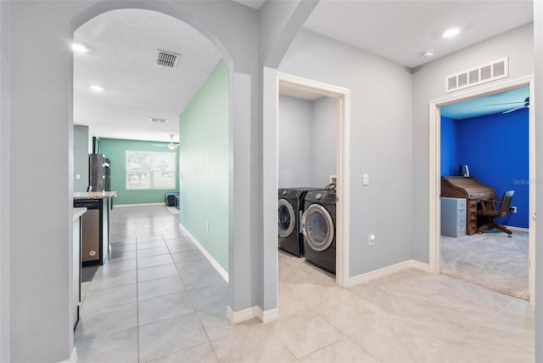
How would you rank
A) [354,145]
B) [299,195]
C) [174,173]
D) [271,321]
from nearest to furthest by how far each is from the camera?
[271,321]
[354,145]
[299,195]
[174,173]

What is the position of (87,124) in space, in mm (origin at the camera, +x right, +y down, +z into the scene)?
(-4721, -1461, 6332)

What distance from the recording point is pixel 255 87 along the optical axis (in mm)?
1933

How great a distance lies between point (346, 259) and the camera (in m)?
2.53

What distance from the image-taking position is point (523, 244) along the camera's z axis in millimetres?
4066

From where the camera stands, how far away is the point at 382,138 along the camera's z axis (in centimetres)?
281

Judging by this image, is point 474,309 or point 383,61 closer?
point 474,309

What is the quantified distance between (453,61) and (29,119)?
3691 mm

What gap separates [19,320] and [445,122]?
730 centimetres

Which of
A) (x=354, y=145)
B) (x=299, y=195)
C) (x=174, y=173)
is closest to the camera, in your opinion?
(x=354, y=145)

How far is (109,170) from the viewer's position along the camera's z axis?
813 cm

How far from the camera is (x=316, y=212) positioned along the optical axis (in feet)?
9.83

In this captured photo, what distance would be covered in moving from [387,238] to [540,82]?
93.3 inches

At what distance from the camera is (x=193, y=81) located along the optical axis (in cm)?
347

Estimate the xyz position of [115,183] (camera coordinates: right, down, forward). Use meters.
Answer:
(-5.61, 0.06, 8.88)

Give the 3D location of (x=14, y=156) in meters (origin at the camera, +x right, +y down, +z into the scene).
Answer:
(-1.31, -0.13, 1.26)

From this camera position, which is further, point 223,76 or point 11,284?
point 223,76

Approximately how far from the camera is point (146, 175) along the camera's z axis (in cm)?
934

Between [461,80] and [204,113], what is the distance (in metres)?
3.14

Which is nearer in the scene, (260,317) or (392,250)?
(260,317)

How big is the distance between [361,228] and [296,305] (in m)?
1.07

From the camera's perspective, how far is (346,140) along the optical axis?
2.53 meters

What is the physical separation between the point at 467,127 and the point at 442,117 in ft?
2.45
